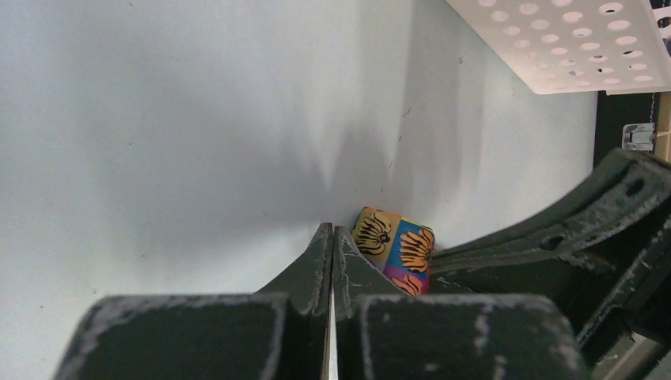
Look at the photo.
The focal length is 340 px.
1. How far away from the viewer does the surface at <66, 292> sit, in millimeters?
Around 104 millimeters.
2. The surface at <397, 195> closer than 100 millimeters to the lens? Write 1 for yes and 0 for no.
0
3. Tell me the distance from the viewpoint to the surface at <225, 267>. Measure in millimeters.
Roughly 133 millimeters.
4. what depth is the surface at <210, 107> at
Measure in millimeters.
124 millimeters or so.
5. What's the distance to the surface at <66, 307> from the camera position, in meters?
Roughly 0.104 meters.
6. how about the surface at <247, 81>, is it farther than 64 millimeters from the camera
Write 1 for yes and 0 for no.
1
